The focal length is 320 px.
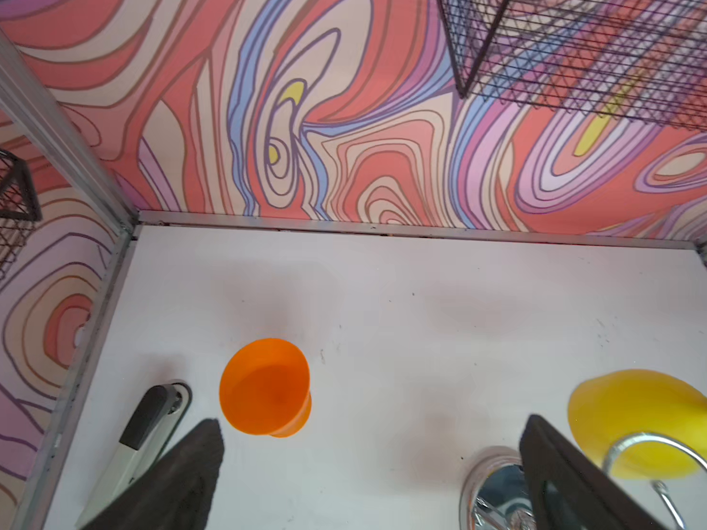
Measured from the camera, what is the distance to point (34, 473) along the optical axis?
1.450 feet

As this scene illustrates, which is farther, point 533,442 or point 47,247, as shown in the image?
point 47,247

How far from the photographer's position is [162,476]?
7.3 centimetres

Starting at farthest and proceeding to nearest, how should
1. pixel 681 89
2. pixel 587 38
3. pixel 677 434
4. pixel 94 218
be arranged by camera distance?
pixel 94 218, pixel 681 89, pixel 587 38, pixel 677 434

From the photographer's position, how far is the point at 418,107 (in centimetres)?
43.3

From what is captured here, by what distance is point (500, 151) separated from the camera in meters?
0.495

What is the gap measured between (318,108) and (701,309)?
79.8 cm

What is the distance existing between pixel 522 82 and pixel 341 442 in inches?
20.02

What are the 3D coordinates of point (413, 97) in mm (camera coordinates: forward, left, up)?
(421, -81, 210)

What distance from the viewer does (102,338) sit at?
19.15 inches

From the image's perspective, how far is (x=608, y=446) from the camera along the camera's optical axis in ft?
0.876

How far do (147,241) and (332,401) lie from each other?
39.1cm

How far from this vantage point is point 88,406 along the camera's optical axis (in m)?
0.438

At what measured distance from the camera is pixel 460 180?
1.792 ft

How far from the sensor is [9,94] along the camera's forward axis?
37.2 cm

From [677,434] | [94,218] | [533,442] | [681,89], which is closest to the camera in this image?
[533,442]

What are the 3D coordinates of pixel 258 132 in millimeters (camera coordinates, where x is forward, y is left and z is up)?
(458, 133, 177)

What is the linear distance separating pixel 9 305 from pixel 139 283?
0.139 meters

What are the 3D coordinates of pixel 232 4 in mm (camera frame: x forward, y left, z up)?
(329, 123, 251)

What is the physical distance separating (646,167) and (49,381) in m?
0.968

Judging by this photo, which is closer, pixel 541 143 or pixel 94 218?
pixel 541 143

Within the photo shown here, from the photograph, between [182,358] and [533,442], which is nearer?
[533,442]

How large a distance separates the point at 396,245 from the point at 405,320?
13.6cm
